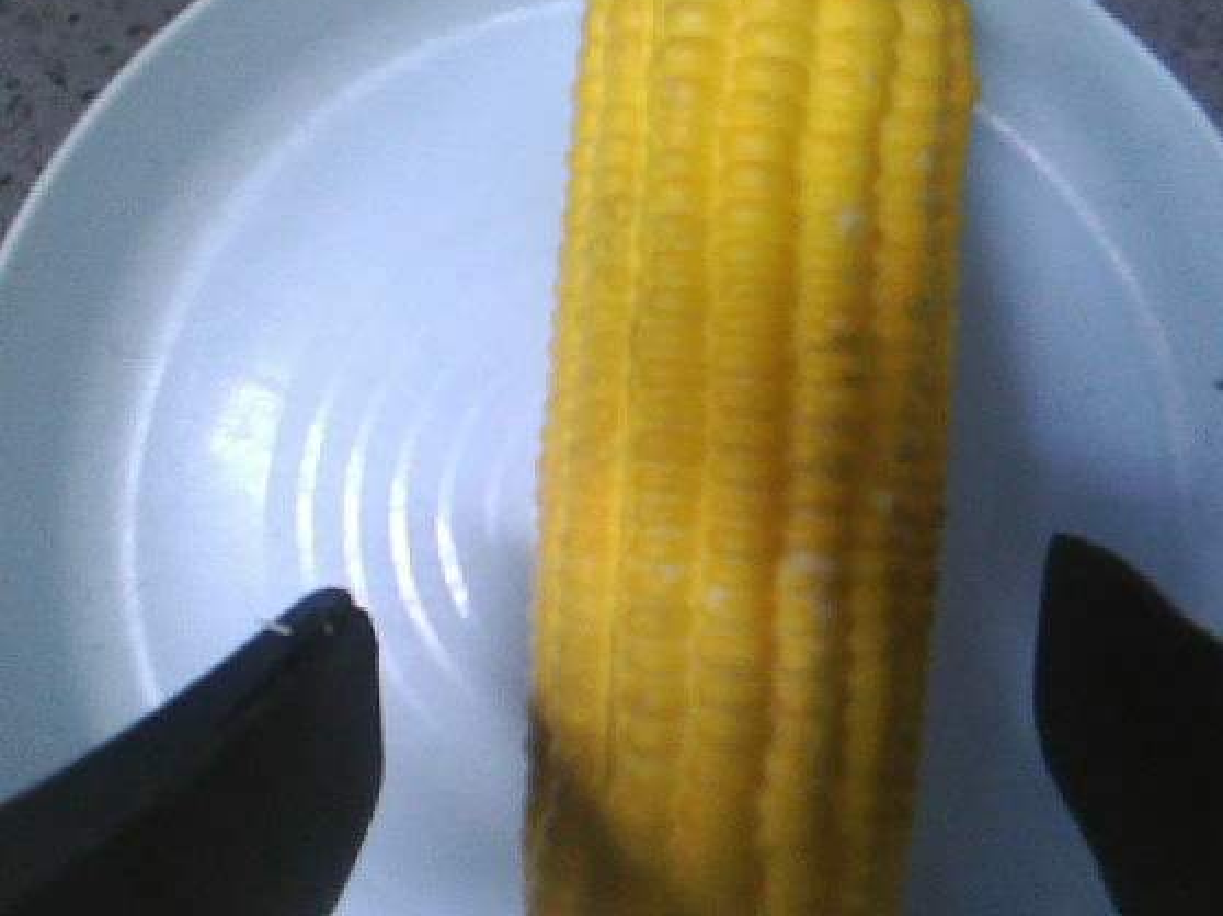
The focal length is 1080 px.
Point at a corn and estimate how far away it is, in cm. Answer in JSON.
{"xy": [741, 456], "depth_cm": 10.9}
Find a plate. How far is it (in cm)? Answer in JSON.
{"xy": [275, 285], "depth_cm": 16.0}
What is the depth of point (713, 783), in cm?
10.7
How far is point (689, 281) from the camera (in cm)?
11.3
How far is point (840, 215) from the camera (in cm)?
11.3
